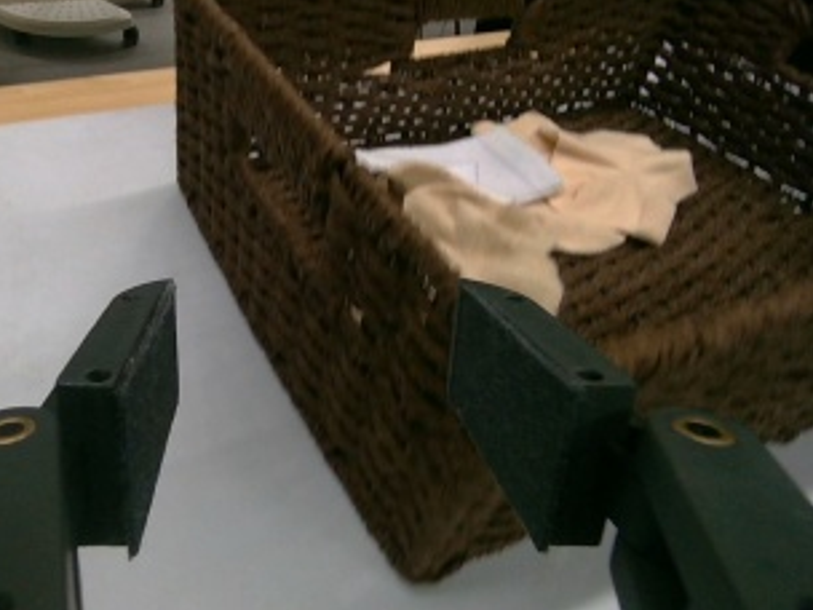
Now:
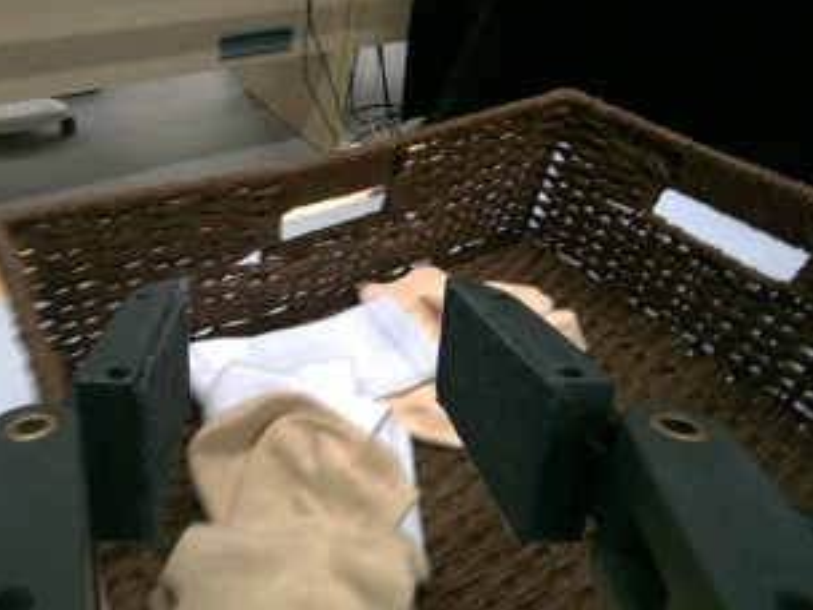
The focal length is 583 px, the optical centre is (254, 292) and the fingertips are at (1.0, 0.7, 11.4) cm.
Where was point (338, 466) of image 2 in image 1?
[478, 221]
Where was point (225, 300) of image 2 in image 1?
[354, 109]
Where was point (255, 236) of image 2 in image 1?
[391, 44]
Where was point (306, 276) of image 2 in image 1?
[427, 100]
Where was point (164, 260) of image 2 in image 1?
[308, 52]
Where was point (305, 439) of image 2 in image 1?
[444, 203]
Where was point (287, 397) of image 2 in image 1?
[426, 169]
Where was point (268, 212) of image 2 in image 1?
[408, 19]
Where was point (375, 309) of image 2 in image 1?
[489, 140]
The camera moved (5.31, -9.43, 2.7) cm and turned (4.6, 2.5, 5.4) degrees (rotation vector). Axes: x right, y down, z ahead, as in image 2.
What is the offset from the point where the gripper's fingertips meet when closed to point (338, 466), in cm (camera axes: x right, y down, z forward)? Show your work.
In image 1: (478, 221)
Lens distortion: small
Corrected for the turn = (478, 221) rotated by (-4.6, -2.5, -5.4) degrees = (442, 250)
Shift in y = 250 - 466 = -216 px
Pixels from centre = 250 - 292 = -42 px
Depth = (focal length · move down - pixels from centre · move ahead) / shift = (583 · (-9.43) - (-42) · 2.7) / (-216) = (-5497.69 - (-113.4)) / (-216) = -5384.29 / (-216) = 24.9 cm
Right of the camera = (x - centre x) · depth / focal length = (338 - 254) · 24.9 / 583 = 3.6 cm
Down from the camera = (y - centre y) · depth / focal length = (466 - 292) · 24.9 / 583 = 7.4 cm
From the fingertips = (right, down, depth) - fingertips = (3.6, 7.4, 24.9) - (1.0, 0.7, 11.4) = (2.6, 6.7, 13.5) cm
Between the fingers? no
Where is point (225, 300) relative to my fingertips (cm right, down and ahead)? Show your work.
In image 1: (354, 109)
Lens distortion: small
Corrected for the turn = (354, 109) rotated by (-4.6, -2.5, -5.4) degrees = (311, 153)
Shift in y = 153 - 300 = -147 px
Pixels from centre = 153 - 292 = -139 px
Depth = (focal length · move down - pixels from centre · move ahead) / shift = (583 · (-9.43) - (-139) · 2.7) / (-147) = (-5497.69 - (-375.3)) / (-147) = -5122.39 / (-147) = 34.8 cm
Right of the camera = (x - centre x) · depth / focal length = (225 - 254) · 34.8 / 583 = -1.7 cm
Down from the camera = (y - centre y) · depth / focal length = (300 - 292) · 34.8 / 583 = 0.5 cm
From the fingertips = (right, down, depth) - fingertips = (-1.7, 0.5, 34.8) - (1.0, 0.7, 11.4) = (-2.7, -0.2, 23.4) cm
Between the fingers? no
